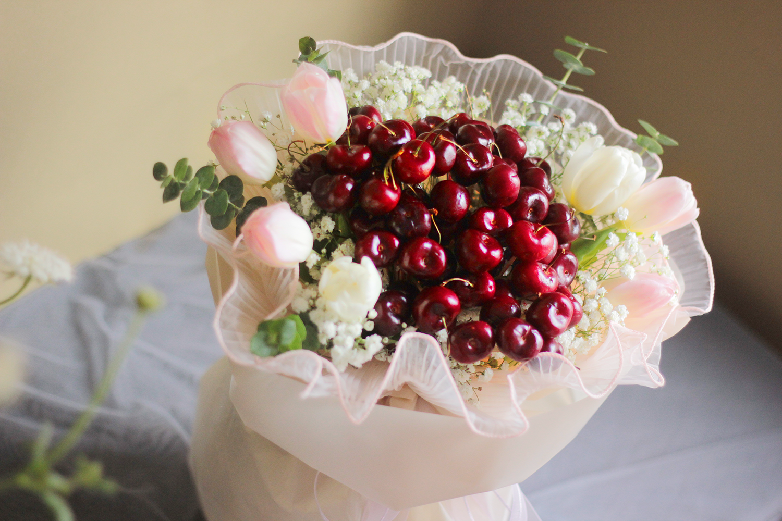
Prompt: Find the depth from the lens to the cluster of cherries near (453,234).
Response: About 13.7 in.

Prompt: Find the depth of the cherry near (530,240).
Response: About 12.9 in.

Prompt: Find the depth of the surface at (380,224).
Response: About 13.3 in.

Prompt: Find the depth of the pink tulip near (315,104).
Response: About 12.8 in.

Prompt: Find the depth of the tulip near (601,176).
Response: About 14.4 in.

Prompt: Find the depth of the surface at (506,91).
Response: About 19.8 in.

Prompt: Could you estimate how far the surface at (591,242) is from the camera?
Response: About 15.6 in.

